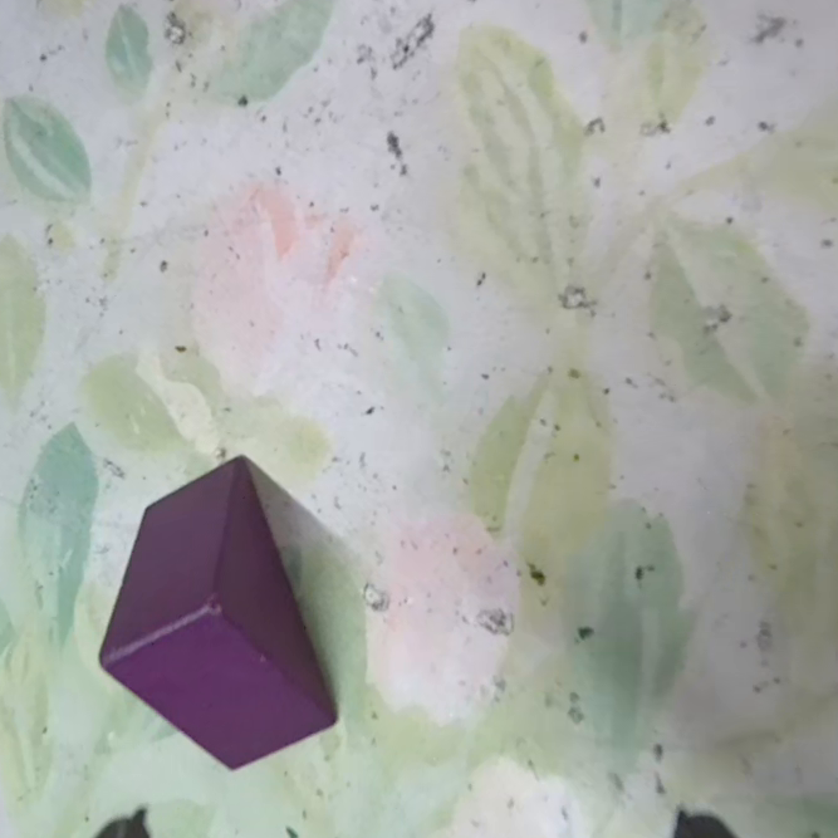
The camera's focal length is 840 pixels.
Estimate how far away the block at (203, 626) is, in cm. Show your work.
Real span ≈ 3.9 cm
Endpoints: (100, 664), (294, 593)
Apparent span = √((294 − 100)² + (664 − 593)²) = 207 px
Depth = focal length × real span ÷ apparent span = 840 × 3.9 ÷ 207 = 15.8 cm
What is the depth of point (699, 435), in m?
0.156
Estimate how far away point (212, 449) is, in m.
0.191
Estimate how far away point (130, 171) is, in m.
0.205
